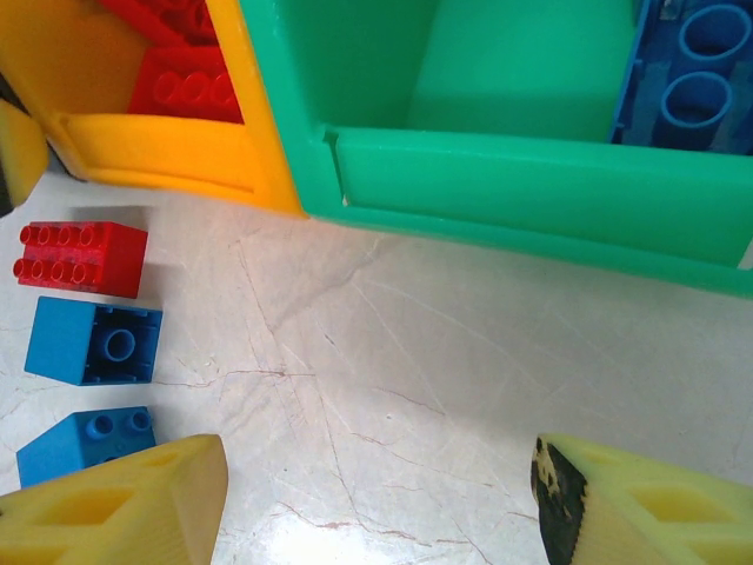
**How far does the hand need to go straight ahead to be even with the green bin at x=518, y=177?**
32 millimetres.

**how far ahead of the gripper tips is the red brick at x=81, y=258 along its axis**
119 millimetres.

**Relative to the gripper, is the red brick at x=81, y=258 on the left?**
Yes.

